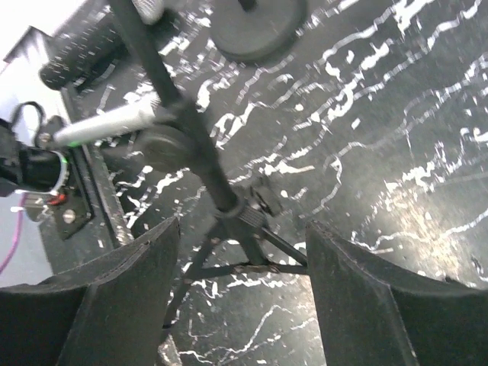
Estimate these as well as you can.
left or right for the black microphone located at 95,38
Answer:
With the gripper as reference, the black microphone located at 95,38 sits to the left.
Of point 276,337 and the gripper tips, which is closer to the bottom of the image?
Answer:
Point 276,337 is closer to the bottom edge than the gripper tips.
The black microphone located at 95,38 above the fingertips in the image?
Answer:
Yes.
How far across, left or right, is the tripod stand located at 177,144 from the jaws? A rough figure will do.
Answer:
The lateral offset of the tripod stand located at 177,144 from the gripper fingertips is 0.03 m left.
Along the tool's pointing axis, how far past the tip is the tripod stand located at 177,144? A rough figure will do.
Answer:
Along the gripper's pointing direction, the tripod stand located at 177,144 lies ahead of the fingertips by 0.01 m.
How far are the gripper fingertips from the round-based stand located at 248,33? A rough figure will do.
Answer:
The gap from the gripper tips to the round-based stand located at 248,33 is around 0.26 m.
